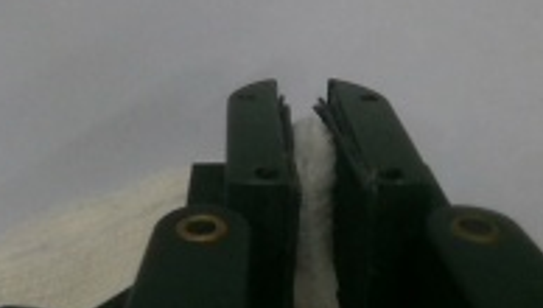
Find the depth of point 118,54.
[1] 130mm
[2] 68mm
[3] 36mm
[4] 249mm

[1] 130mm

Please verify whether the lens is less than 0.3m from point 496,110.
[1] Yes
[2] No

[1] Yes

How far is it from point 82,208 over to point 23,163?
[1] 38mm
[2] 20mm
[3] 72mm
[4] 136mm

[2] 20mm

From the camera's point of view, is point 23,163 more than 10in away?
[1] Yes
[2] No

[2] No

